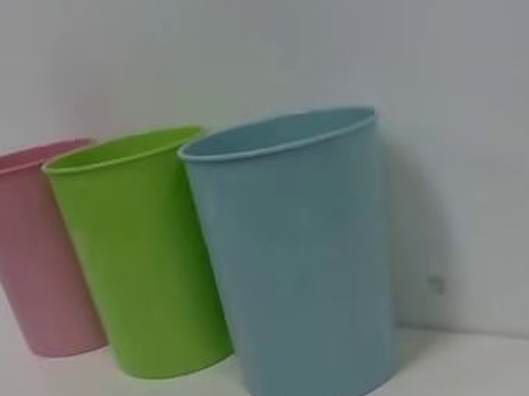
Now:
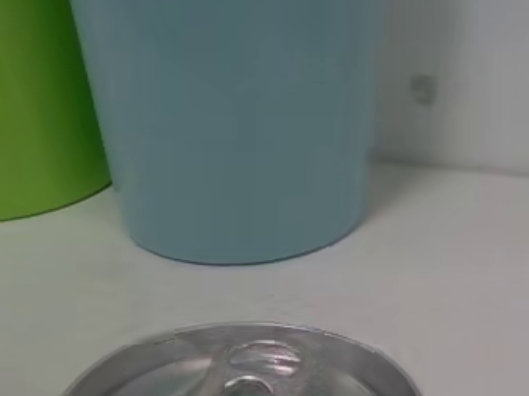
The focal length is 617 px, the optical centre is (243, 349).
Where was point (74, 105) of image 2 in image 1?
[213, 308]
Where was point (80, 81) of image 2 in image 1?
[217, 295]
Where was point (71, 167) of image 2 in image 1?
[211, 344]
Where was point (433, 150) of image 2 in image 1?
[448, 320]
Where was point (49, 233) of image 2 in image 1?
[198, 386]
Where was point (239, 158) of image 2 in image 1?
[306, 348]
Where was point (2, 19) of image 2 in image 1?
[174, 270]
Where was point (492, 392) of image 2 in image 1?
out of view
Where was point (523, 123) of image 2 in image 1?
[504, 304]
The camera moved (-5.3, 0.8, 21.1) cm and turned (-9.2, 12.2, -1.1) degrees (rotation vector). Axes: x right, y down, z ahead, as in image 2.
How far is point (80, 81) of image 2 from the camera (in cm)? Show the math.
Match in image 1: (217, 295)
Lens distortion: small
With the camera's turn undone = (217, 295) rotated by (9.2, -12.2, 1.1) degrees = (81, 187)
Parallax in y = 187 - 81 = 106 px
Pixels from centre = 187 - 349 = -162 px
Depth = (focal length * move down - pixels from centre * move ahead) / parallax = (617 * 0.8 - (-162) * 21.1) / 106 = (493.6 - (-3418.2)) / 106 = 3911.8 / 106 = 36.9 cm
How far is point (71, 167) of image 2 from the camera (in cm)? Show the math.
Match in image 1: (211, 344)
Lens distortion: small
With the camera's turn undone = (211, 344) rotated by (9.2, -12.2, 1.1) degrees = (75, 240)
Parallax in y = 240 - 167 = 73 px
Pixels from centre = 240 - 349 = -109 px
Depth = (focal length * move down - pixels from centre * move ahead) / parallax = (617 * 0.8 - (-109) * 21.1) / 73 = (493.6 - (-2299.9)) / 73 = 2793.5 / 73 = 38.3 cm
